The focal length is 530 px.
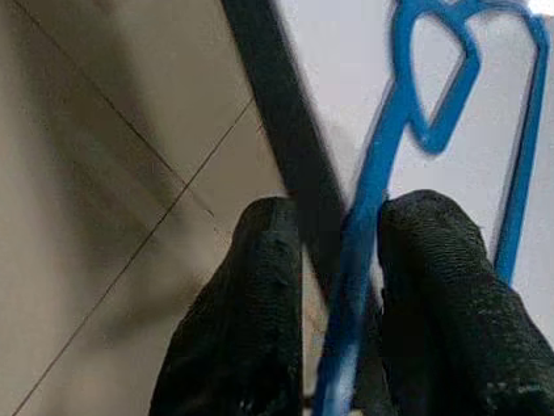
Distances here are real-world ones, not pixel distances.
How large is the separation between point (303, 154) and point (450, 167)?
0.062 meters

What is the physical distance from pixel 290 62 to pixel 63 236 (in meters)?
0.749

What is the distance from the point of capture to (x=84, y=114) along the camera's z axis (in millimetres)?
845

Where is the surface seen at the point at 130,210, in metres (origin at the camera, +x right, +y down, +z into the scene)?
(-0.238, 0.003, 0.867)

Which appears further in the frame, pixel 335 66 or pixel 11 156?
pixel 11 156

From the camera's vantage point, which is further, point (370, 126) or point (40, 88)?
point (40, 88)

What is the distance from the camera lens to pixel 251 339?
0.065 m

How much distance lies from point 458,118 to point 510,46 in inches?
3.58

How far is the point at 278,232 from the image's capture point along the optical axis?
0.083 meters

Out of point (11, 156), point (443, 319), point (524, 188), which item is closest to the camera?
point (443, 319)

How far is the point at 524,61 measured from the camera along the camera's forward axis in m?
0.249

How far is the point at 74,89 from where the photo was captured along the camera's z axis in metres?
0.841

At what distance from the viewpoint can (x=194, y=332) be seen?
6.9 centimetres

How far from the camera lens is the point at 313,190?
0.123 metres

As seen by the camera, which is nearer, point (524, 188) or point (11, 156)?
point (524, 188)

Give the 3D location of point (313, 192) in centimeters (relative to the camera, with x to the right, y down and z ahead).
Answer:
(0.9, -0.4, 12.3)

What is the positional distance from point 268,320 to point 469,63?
162mm

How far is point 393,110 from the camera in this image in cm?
14.6

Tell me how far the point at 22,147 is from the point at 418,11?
0.749 metres

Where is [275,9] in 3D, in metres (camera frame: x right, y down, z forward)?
(-0.001, -0.049, 0.126)

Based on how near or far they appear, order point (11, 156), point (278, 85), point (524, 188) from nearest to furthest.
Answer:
point (278, 85), point (524, 188), point (11, 156)

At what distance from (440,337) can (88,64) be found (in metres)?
0.906

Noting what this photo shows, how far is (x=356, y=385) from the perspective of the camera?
10.9 centimetres
